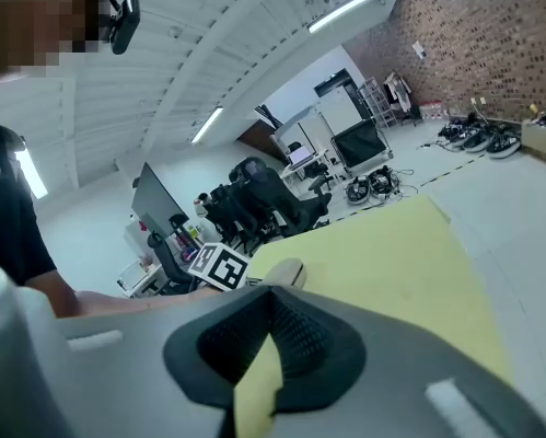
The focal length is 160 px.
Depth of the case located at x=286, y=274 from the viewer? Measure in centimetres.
34.5 cm.
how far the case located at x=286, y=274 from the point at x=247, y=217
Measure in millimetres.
1783 mm.
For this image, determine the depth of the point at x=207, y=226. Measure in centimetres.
354.5 cm.
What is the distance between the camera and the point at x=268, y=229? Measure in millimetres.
2540 mm.
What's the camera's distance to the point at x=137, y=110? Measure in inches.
70.4 in.
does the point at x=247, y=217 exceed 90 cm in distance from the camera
Yes.
